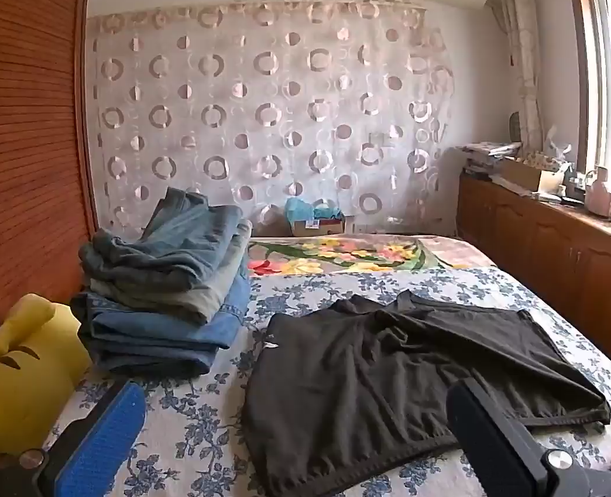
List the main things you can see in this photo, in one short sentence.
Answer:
I can see a stack of folded clothes, a dark garment, a yellow plush toy, a bed with a floral sheet, a patterned curtain and wooden cabinets.
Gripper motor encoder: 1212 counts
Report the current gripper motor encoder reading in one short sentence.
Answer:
The gripper motor encoder reads 1212 counts.
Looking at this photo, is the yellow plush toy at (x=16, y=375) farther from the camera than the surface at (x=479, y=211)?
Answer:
no
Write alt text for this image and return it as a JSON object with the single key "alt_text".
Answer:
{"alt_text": "A dark garment spread out on a blue and white floral bedsheet beside a stack of folded clothes, with two gripper fingers in the foreground."}
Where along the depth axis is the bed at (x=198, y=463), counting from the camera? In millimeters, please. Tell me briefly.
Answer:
About 251 millimetres from the camera.
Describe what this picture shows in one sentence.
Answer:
A gripper faces a bed where a dark garment is laid out next to a pile of folded clothes, in a room with a patterned curtain and wooden cabinets.
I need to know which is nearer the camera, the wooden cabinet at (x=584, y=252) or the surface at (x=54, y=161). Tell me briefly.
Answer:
Closer: the surface at (x=54, y=161)
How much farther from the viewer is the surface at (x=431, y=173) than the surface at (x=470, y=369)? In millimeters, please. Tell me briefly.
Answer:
About 1883 millimetres further away.
